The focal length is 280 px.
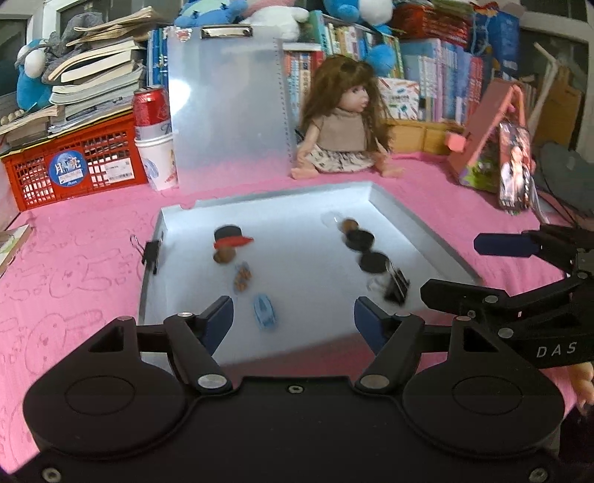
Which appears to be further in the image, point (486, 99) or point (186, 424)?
point (486, 99)

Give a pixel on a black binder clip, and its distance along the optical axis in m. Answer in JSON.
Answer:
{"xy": [397, 285], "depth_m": 0.250}

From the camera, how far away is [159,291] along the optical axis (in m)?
0.245

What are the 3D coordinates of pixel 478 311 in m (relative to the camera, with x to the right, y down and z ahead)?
(0.091, 0.039, 0.113)

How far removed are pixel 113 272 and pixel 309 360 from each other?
24.3 cm

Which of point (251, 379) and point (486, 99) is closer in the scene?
point (251, 379)

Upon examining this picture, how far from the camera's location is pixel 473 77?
58.5cm

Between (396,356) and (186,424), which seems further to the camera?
(396,356)

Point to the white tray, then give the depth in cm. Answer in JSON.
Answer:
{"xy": [423, 229], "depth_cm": 30.5}

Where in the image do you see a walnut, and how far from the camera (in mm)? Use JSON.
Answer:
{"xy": [224, 256], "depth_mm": 284}

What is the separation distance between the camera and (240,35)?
42.1 cm

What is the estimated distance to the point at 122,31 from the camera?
32.3 cm

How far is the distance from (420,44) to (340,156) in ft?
1.365

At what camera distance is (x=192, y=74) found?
1.365 ft

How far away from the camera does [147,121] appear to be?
1.246 ft

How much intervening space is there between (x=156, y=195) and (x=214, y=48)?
29.5 cm

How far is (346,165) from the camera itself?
520 mm

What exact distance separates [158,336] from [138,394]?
0.035m

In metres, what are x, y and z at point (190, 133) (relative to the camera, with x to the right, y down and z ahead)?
(-0.182, -0.175, 0.437)

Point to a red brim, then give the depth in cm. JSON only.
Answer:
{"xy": [232, 240], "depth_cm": 31.1}

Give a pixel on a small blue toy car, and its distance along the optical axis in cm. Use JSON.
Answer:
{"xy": [264, 311], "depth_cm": 22.9}

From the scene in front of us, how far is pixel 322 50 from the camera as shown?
0.497 metres
